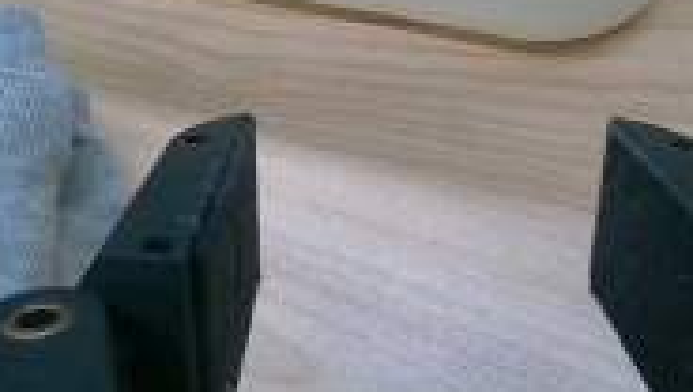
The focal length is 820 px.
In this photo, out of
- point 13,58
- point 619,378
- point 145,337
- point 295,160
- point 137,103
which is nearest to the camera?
point 145,337

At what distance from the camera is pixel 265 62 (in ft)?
0.635

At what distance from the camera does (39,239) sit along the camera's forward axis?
0.143m

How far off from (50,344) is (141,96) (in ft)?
0.445

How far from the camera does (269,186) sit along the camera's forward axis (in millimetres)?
168

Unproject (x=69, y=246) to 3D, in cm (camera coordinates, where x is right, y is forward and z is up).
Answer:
(-5.3, 16.0, -1.0)

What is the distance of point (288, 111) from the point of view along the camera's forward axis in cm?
18.2

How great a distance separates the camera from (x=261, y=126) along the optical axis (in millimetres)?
180

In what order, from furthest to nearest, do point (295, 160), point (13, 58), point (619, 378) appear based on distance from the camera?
point (295, 160) > point (13, 58) > point (619, 378)

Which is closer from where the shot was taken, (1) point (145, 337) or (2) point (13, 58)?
(1) point (145, 337)

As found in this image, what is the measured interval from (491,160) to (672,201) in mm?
83

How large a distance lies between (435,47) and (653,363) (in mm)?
114

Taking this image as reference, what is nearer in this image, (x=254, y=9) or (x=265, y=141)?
(x=265, y=141)

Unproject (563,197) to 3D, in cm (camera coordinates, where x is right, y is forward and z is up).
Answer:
(4.1, 15.4, 0.0)

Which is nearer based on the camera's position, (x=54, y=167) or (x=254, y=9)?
(x=54, y=167)

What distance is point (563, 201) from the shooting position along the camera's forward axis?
154 mm

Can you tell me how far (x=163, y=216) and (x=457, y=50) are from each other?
0.119m

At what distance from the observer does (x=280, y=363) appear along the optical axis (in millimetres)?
142

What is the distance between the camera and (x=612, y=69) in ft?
0.568

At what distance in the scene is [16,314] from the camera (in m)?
0.069

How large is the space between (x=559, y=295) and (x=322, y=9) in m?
0.098

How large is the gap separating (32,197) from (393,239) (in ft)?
0.214

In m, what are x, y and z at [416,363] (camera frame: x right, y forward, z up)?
(0.012, 0.138, -0.028)
